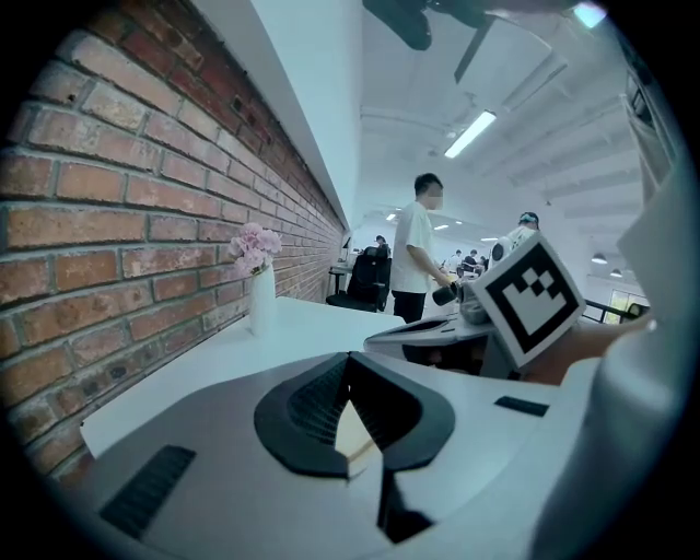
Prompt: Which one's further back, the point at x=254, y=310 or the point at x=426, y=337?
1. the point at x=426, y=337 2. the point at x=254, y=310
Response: 2

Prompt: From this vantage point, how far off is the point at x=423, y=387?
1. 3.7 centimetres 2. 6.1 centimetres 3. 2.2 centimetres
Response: 2

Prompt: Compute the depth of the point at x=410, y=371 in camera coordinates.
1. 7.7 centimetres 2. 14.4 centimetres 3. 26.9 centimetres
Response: 1

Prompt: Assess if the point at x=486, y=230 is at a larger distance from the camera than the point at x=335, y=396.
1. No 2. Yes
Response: 2

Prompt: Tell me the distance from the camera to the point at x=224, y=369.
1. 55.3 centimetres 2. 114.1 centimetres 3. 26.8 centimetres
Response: 3

